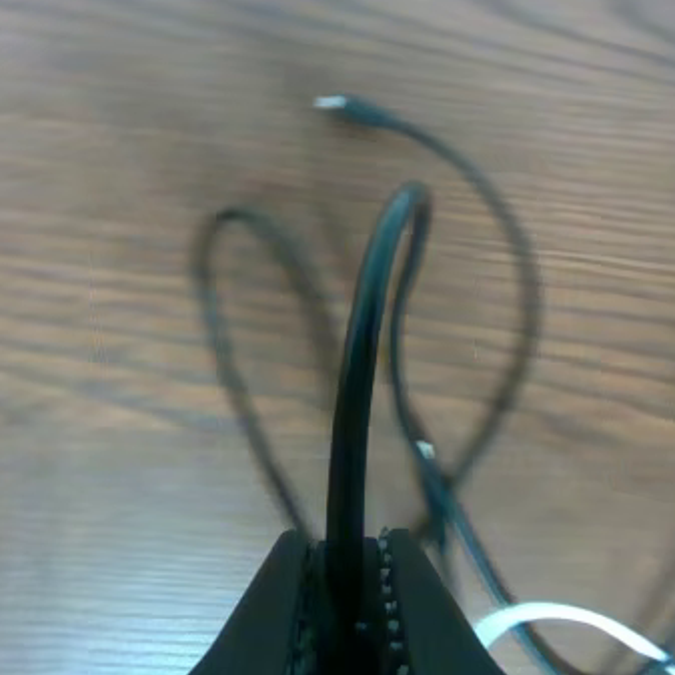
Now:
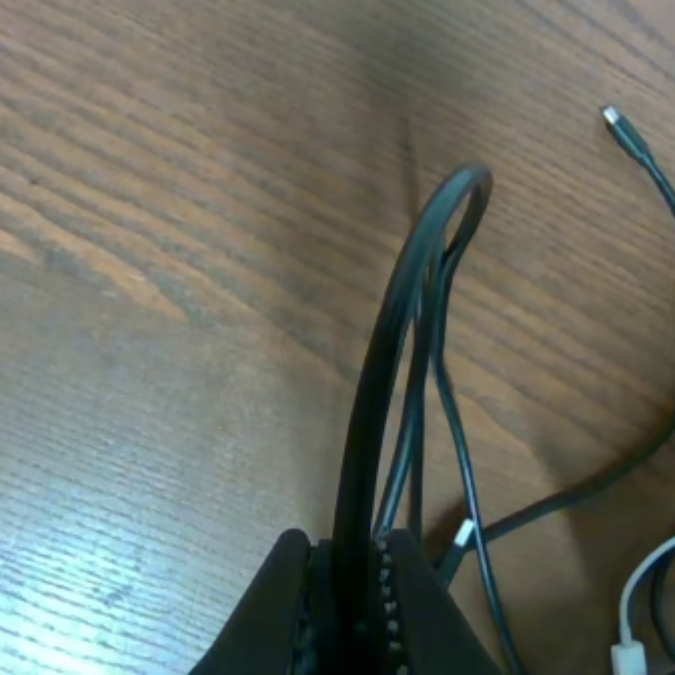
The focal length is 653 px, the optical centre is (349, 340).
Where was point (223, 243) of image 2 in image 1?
[15, 342]
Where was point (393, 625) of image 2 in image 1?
on the gripper
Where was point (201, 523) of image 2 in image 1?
[74, 610]
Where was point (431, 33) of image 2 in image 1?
[155, 84]
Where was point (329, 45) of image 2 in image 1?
[62, 129]
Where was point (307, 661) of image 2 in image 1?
on the gripper
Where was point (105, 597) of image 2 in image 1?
out of view
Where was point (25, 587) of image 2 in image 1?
out of view
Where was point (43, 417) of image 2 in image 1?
out of view
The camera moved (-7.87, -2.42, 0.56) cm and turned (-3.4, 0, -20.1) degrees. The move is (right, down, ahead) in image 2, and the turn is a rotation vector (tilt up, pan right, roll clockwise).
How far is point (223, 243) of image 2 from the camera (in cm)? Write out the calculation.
Match in image 1: (15, 342)
Lens distortion: small
Corrected for the turn = (15, 342) rotated by (3.4, 0, 20.1) degrees = (39, 188)
Disparity in x = 39 − 223 = -184 px
Pixels from centre = 39 − 349 = -310 px
Depth = (focal length × move right − pixels from centre × move ahead) ÷ disparity = (653 × (-7.87) − (-310) × 0.56) ÷ (-184) = (-5139.11 − (-173.6)) ÷ (-184) = -4965.51 ÷ (-184) = 27.0 cm
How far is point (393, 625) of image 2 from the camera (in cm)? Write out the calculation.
Match in image 1: it moves with the camera, so can't triangulate
Depth ≈ 7.3 cm
